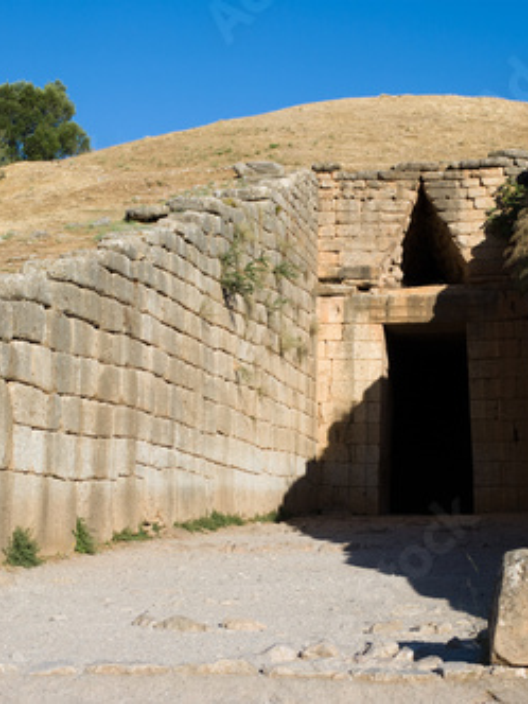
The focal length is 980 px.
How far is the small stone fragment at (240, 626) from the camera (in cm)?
559.4
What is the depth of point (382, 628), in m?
5.48
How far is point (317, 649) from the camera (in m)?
4.61
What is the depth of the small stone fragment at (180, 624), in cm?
553.9
